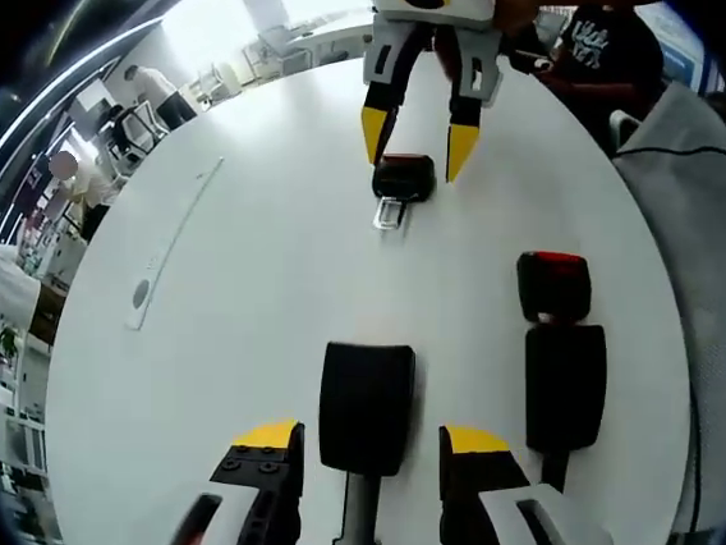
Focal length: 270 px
the depth at pixel (471, 200) (centimetres)? Leave out the unit.
Answer: 20.9
Would you say pixel (459, 410) is behind pixel (458, 444), depth-wise, from the camera's view? True or false?
Answer: true
Along the optical axis, what's the offset from pixel (517, 453) to pixel (297, 124) (centimetres)? Leave out the unit.
Answer: 23.5
Where along the depth axis is pixel (533, 150), counting from the camera (centimetres)? Leave out the unit.
Answer: 22.8
Quick one: depth of pixel (524, 305) (centimetres)? Leave out the unit.
Answer: 14.8
